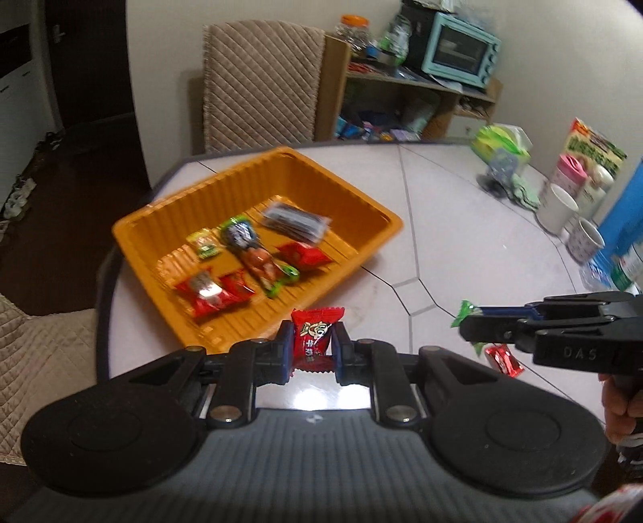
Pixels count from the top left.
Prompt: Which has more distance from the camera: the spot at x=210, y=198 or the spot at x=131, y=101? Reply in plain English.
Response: The farther one is the spot at x=131, y=101.

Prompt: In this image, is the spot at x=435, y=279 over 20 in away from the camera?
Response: No

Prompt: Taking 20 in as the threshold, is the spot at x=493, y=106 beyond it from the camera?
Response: Yes

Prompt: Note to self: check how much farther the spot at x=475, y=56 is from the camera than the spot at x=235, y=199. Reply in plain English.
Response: The gap is 25.8 in.

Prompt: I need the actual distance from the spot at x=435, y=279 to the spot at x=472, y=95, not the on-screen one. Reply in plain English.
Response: Roughly 47.8 in in a straight line.

